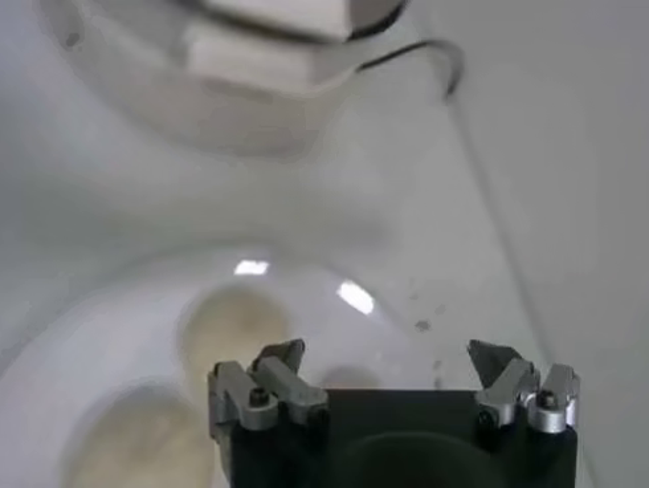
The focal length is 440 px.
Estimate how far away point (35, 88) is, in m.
0.336
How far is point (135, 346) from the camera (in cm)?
29.5
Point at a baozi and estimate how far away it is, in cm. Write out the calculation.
Position in the image: (233, 332)
Edge pixels: (183, 362), (272, 301)
Apparent size = √((272 − 183)² + (362 − 301)²) = 108 px
Physical size ≈ 7.7 cm
Distance = focal length × physical size / apparent size = 440 × 7.7 / 108 = 31.4 cm
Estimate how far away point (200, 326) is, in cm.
31.7
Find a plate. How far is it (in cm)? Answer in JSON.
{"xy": [60, 371], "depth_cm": 27.0}
